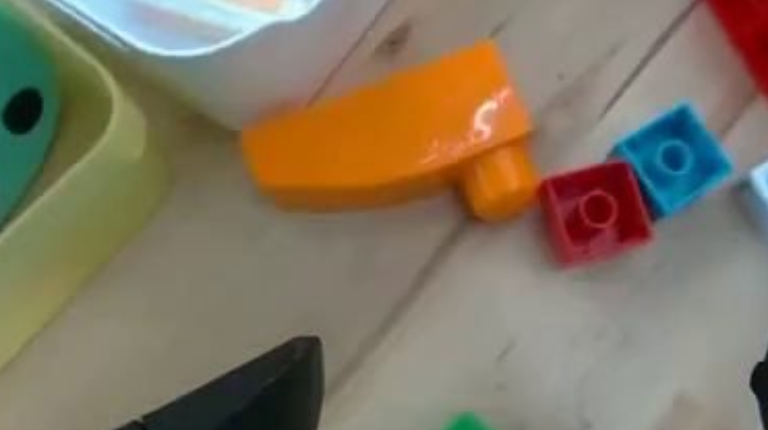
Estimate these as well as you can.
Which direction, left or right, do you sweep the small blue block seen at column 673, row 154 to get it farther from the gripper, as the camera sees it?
right

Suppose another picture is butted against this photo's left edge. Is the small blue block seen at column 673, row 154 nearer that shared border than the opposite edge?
no

